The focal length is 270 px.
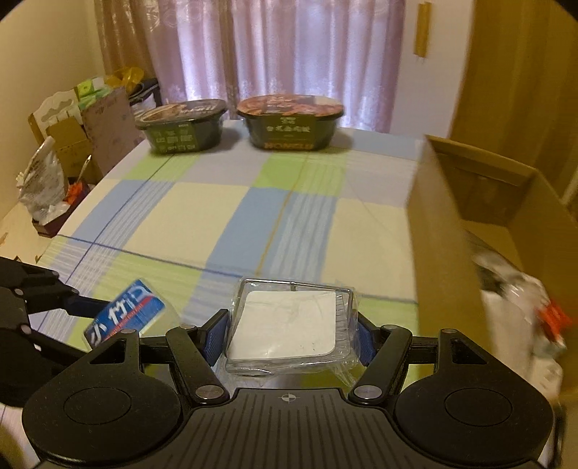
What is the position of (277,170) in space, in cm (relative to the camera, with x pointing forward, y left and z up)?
(47.2, 1.7, 14.0)

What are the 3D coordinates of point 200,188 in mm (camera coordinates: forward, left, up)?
(444, 150, 104)

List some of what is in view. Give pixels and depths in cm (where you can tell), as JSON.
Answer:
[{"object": "white crinkled bag", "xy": [520, 318]}, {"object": "cardboard box", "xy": [444, 231], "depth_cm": 22.8}, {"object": "floss box", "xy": [125, 318], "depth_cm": 17.8}]

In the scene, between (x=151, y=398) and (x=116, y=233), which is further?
(x=116, y=233)

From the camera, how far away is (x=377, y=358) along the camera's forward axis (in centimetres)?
7.3

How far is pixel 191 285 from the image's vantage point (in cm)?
31.4

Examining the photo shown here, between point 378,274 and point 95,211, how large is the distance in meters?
0.501

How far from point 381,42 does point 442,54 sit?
64.5cm

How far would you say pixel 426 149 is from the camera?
30.3 centimetres

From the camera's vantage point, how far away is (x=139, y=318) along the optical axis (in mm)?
179

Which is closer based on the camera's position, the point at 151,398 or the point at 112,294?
the point at 151,398

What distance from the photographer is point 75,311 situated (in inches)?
6.30

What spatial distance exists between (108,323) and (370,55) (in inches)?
56.93

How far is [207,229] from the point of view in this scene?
1.239 feet

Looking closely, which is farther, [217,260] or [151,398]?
[217,260]

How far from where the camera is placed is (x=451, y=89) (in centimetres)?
50.4

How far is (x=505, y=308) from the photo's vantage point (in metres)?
0.199
